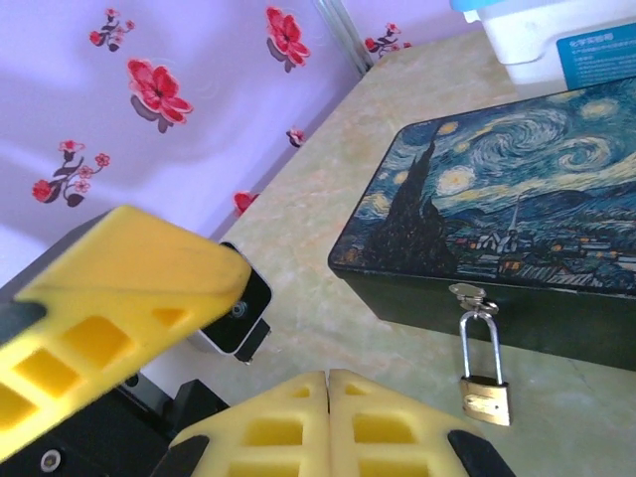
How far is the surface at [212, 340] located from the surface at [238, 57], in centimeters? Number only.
65.8

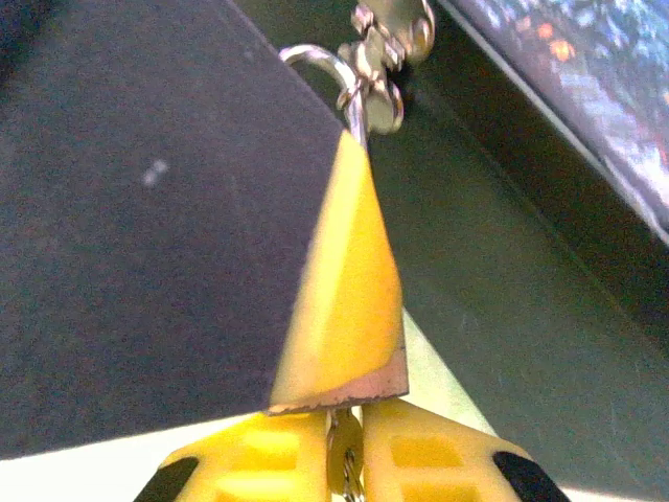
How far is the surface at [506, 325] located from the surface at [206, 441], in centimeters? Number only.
7.4

